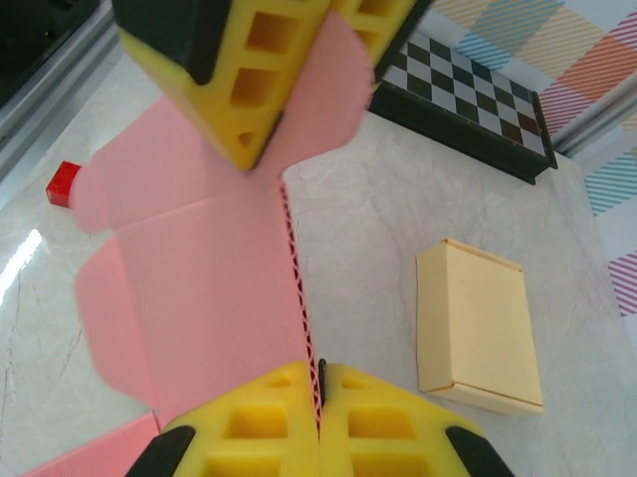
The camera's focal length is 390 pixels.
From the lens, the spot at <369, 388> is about 3 inches away.
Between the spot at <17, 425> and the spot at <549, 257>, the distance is 23 inches.
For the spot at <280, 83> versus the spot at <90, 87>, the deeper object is the spot at <90, 87>.
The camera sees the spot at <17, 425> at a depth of 10 inches.
